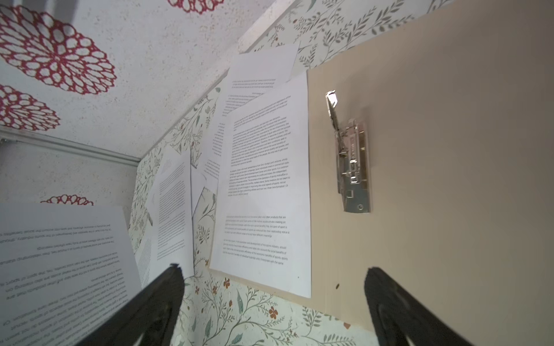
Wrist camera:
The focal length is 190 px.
Measured from the camera, is the spot at pixel <405, 298> farther than the spot at pixel <483, 97>? No
Measured from the camera, is the spot at pixel <145, 122> farther than the spot at pixel <356, 139>? Yes
Measured from the camera, is the spot at pixel <424, 69> farther than the spot at pixel <246, 279>? No
Distance from the spot at pixel <483, 97> to the spot at pixel <462, 54>? Give it in cm. Roughly is fine. 5
In this picture, how far from the camera is the spot at pixel <462, 54>? Give it in cm. Roughly is fine. 19
What's the 3D distance the spot at pixel <246, 279> to the spot at pixel <405, 298>? Give it in cm. Roughly is fine. 27
